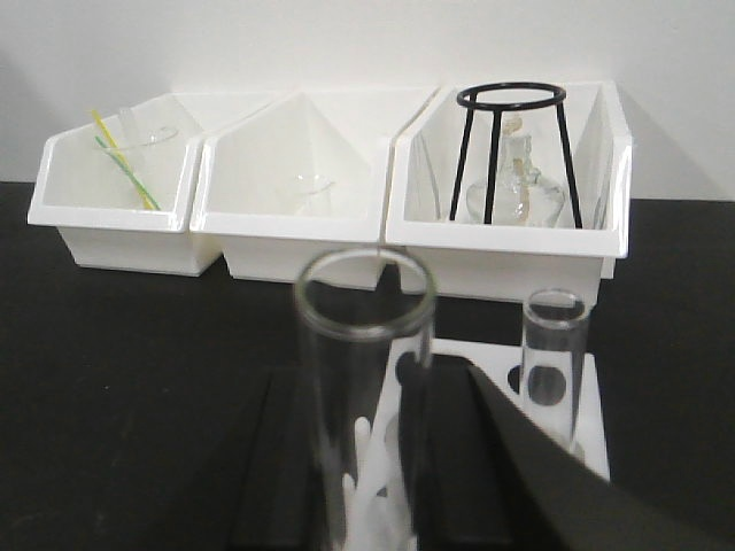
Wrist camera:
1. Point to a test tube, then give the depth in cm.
column 364, row 344, 8.4 centimetres
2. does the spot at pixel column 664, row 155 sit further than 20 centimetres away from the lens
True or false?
true
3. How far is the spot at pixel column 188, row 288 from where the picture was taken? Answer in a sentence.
The range from the camera to the spot at pixel column 188, row 288 is 47.5 centimetres.
